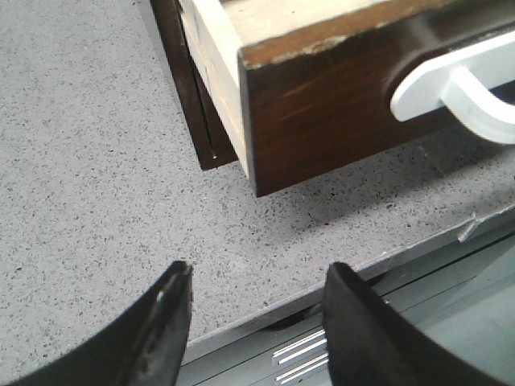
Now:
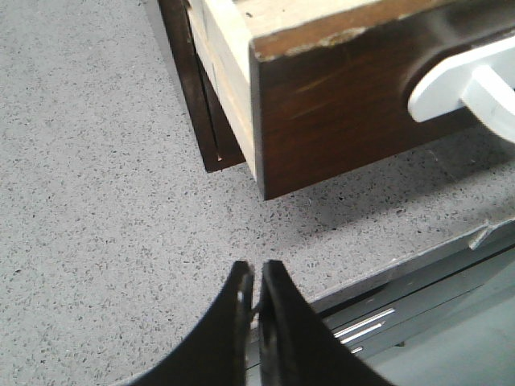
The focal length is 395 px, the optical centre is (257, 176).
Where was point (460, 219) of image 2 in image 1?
[448, 213]
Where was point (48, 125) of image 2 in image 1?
[46, 125]
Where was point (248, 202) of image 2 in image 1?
[243, 199]
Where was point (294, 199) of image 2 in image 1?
[288, 196]
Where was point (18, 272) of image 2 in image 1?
[19, 269]
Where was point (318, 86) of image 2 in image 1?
[303, 90]
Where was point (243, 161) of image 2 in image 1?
[237, 159]
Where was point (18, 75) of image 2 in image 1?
[14, 76]
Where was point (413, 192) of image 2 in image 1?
[402, 187]
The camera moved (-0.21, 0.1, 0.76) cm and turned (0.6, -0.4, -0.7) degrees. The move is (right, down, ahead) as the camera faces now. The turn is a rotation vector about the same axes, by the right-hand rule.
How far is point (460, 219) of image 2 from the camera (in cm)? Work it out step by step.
Same point in image 1: (448, 213)
Lens distortion: small
Corrected for the turn = (448, 213) rotated by (-0.6, 0.4, 0.7) degrees = (451, 220)
Disparity in x = 451 − 460 = -9 px, too small to triangulate
Estimated depth ≈ 28.3 cm
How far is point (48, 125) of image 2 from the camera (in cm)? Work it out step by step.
Same point in image 1: (46, 125)
Lens distortion: small
Corrected for the turn = (46, 125) rotated by (-0.6, 0.4, 0.7) degrees = (50, 127)
Disparity in x = 50 − 48 = 2 px, too small to triangulate
Estimated depth ≈ 35.7 cm
